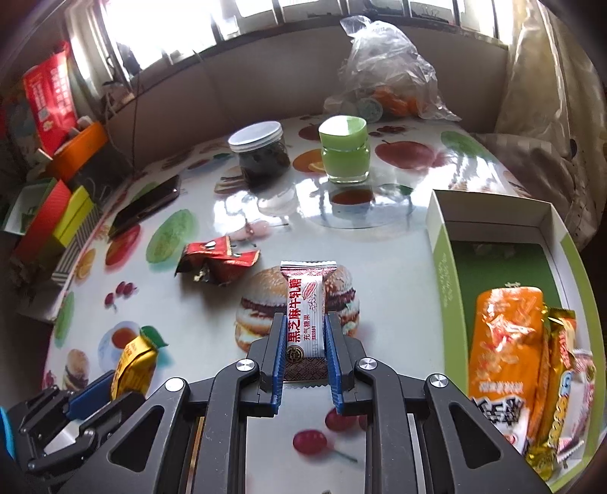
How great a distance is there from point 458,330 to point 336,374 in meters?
0.081

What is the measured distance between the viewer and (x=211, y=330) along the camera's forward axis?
17.1 cm

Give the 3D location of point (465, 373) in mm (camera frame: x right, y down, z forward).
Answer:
(81, 57, 85)

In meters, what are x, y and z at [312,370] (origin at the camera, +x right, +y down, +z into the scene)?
(0.005, 0.056, 0.106)

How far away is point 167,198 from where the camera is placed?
12.36 inches

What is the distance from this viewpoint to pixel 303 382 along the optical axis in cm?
10.7

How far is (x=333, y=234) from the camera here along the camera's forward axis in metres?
0.205

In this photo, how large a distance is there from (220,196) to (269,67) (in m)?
0.336

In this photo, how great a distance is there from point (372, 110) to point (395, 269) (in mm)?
315

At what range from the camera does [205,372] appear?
0.150 metres

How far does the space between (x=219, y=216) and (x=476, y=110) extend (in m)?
0.645

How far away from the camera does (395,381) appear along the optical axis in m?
0.068

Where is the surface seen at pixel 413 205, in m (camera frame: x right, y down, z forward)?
(0.109, -0.053, 0.207)

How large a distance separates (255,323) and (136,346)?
0.292 ft

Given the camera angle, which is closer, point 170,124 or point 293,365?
point 293,365

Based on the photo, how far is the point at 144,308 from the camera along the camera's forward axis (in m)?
0.199

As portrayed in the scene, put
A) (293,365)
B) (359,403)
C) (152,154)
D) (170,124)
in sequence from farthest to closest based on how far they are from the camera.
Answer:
1. (152,154)
2. (170,124)
3. (293,365)
4. (359,403)

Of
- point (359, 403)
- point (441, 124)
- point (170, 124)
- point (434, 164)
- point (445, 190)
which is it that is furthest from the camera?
point (170, 124)

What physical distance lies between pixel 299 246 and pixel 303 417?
0.138m

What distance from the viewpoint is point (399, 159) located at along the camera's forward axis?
26.1cm

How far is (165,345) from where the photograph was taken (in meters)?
0.169

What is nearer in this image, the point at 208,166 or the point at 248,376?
the point at 248,376

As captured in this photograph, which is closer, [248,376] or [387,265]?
[248,376]
